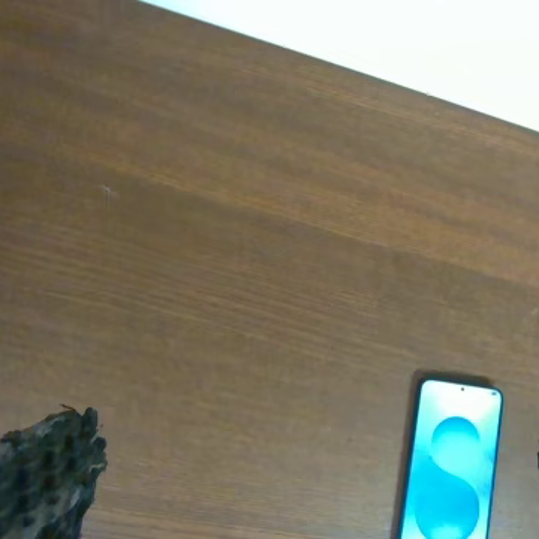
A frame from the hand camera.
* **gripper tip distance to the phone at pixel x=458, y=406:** 34.3 cm
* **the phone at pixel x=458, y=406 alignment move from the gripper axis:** right 10.7 cm, down 21.2 cm
